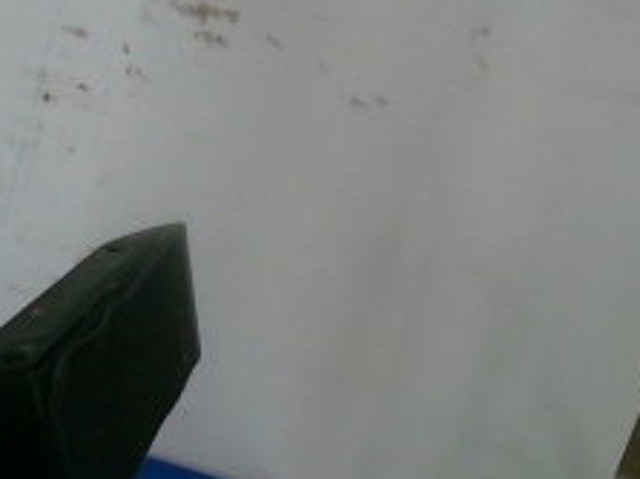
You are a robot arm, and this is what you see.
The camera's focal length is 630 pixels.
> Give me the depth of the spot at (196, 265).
285 mm.
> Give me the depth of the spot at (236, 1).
267 mm.
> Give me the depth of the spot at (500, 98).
256 mm.
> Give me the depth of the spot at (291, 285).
280 mm.
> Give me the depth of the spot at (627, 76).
246 mm.
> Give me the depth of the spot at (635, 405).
264 mm.
